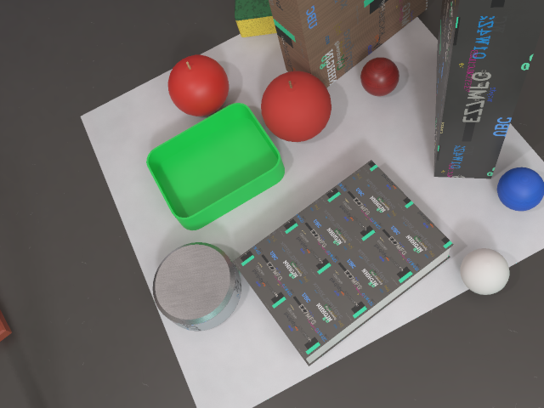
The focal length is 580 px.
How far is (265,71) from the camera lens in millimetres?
707

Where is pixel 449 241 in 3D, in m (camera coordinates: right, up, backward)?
(0.165, -0.035, -0.539)

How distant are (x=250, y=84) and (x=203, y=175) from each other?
132mm

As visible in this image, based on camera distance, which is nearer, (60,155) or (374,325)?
(374,325)

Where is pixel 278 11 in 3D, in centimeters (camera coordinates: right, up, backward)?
(0.7, 19.8, -59.6)

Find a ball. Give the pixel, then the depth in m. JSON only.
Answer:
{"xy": [520, 189], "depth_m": 0.542}

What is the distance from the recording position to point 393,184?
0.574 meters

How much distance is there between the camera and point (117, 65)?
0.757m

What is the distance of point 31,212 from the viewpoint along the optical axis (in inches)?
26.88

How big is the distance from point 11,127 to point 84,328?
0.300 m

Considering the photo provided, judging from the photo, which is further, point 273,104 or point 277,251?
point 273,104

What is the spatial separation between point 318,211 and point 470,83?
7.55 inches

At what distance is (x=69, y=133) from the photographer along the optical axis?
0.723m

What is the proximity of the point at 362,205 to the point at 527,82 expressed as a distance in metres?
0.243

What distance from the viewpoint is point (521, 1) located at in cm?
37.6

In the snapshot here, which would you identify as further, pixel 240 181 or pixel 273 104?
pixel 240 181

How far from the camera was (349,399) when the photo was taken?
53.0 centimetres

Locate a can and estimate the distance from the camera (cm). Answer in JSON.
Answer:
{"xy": [197, 286], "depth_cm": 56.6}

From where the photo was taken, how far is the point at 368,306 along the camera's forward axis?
527 millimetres
